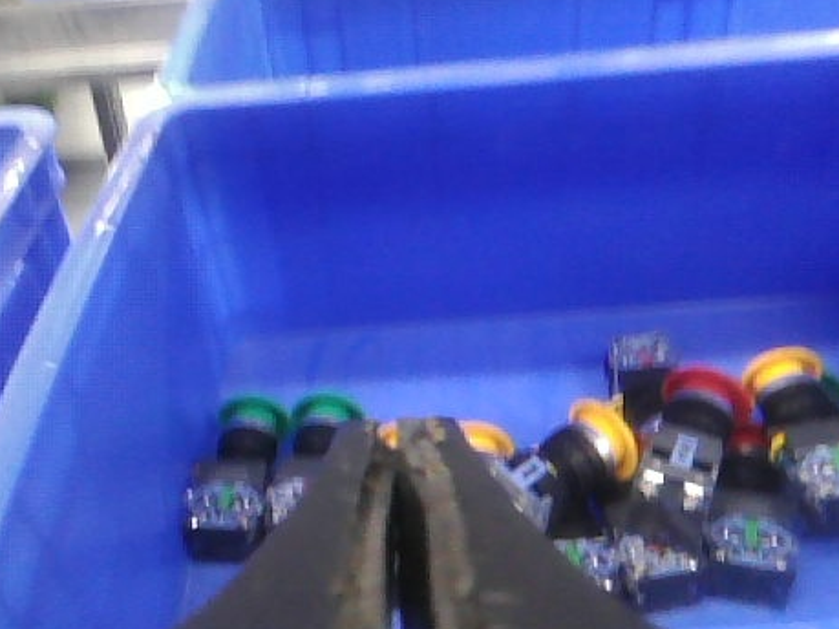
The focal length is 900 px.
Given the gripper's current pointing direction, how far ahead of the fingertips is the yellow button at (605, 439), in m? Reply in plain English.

The yellow button at (605, 439) lies ahead of the gripper tips, along the gripper axis, by 0.238 meters.

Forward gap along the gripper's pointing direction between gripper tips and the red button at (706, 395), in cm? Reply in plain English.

The approach-axis offset between the TCP and the red button at (706, 395) is 25.7 centimeters.

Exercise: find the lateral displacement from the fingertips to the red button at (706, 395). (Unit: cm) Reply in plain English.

The off-center distance of the red button at (706, 395) from the gripper centerline is 14.3 centimeters right.

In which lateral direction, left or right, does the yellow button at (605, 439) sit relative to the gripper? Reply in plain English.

Measured against the claw, the yellow button at (605, 439) lies right.

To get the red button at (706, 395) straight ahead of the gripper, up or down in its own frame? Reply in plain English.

To aim directly at the red button at (706, 395), the end effector must shift, in its own frame, down.

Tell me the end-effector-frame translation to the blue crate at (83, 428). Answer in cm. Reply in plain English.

The hand-frame displacement from the fingertips to the blue crate at (83, 428) is 10.2 centimeters left, 8.3 centimeters down and 17.4 centimeters forward.

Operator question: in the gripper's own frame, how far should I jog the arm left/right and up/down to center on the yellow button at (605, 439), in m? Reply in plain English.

The sideways and vertical offset from the gripper's axis to the yellow button at (605, 439) is 0.095 meters right and 0.127 meters down.

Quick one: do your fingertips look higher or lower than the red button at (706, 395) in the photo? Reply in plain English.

In the photo, the fingertips appear lower than the red button at (706, 395).

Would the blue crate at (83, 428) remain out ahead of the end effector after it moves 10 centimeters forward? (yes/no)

yes

